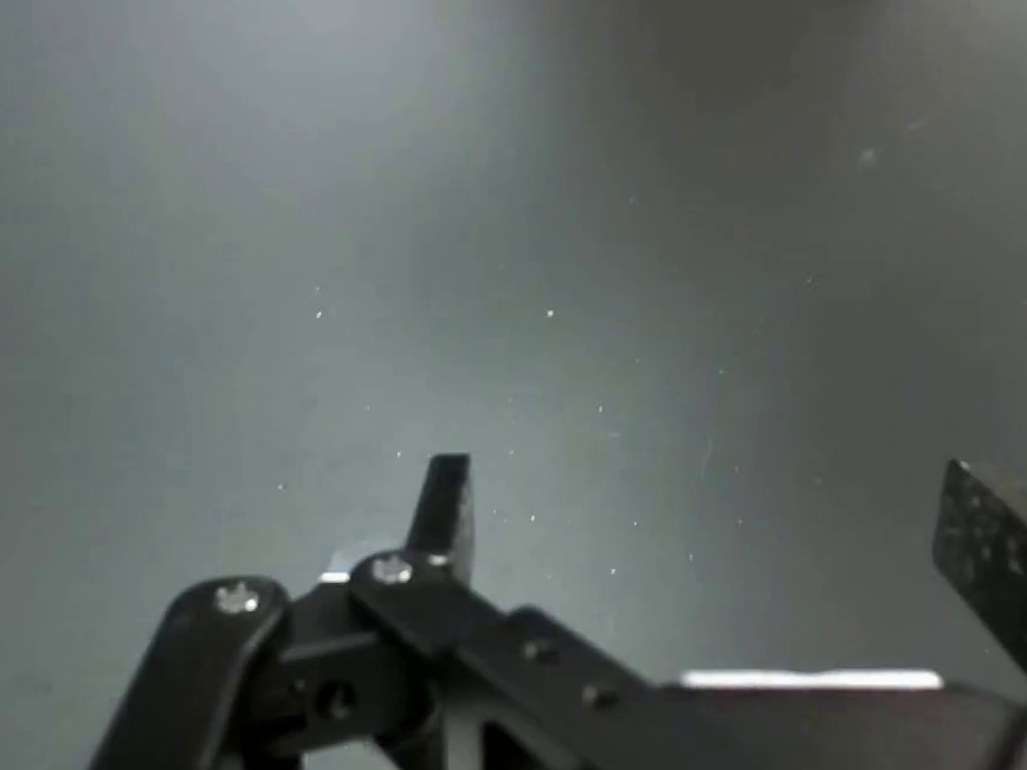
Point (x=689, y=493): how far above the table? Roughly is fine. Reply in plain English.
Point (x=689, y=493) is 0.00m above the table.
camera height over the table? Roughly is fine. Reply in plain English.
The lens's height over the table is 0.47m.
